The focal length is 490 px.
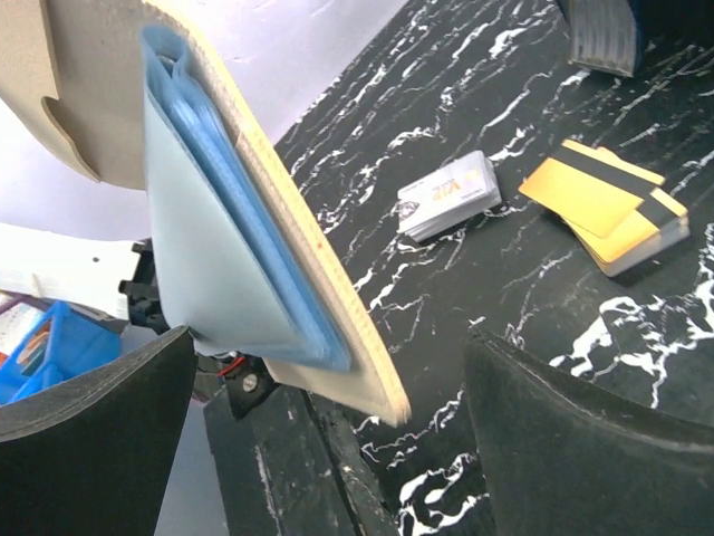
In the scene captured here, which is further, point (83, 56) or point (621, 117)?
point (621, 117)

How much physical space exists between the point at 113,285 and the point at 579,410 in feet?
1.447

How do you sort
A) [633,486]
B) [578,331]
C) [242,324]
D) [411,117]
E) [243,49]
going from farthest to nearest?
1. [243,49]
2. [411,117]
3. [578,331]
4. [242,324]
5. [633,486]

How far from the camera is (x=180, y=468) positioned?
511 millimetres

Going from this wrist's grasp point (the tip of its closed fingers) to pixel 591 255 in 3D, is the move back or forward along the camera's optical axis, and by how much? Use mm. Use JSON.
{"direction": "forward", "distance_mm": 185}

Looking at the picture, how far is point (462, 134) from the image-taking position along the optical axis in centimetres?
49.6

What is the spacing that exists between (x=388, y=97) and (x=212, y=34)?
262mm

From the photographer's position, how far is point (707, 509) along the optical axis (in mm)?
56

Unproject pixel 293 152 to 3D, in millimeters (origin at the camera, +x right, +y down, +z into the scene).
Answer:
(-94, -171, 715)

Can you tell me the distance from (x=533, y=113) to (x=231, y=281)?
408 mm

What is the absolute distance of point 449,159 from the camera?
1.607 ft

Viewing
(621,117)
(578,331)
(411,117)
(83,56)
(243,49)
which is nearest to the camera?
(83,56)

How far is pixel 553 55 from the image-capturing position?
469 mm

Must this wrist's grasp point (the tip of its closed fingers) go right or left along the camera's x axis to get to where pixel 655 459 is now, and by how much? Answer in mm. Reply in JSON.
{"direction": "right", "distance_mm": 46}

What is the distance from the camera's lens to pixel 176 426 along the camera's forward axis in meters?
0.128

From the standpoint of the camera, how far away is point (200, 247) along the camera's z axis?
117 mm

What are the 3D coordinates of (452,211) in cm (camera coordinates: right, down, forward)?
(8.2, -4.9, 42.7)

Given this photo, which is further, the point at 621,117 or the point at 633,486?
the point at 621,117

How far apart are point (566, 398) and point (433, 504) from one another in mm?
270

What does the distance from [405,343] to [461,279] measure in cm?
7.0

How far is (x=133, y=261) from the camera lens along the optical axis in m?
0.448

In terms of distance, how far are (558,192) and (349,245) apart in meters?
0.224

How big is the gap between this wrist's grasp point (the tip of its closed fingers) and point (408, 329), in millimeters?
269

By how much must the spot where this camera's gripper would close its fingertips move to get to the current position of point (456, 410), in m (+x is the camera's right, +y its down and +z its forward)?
(0.080, 0.081, 0.199)

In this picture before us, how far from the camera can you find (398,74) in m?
0.634

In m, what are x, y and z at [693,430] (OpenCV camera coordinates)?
(0.050, 0.024, 0.074)

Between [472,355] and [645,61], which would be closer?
[472,355]
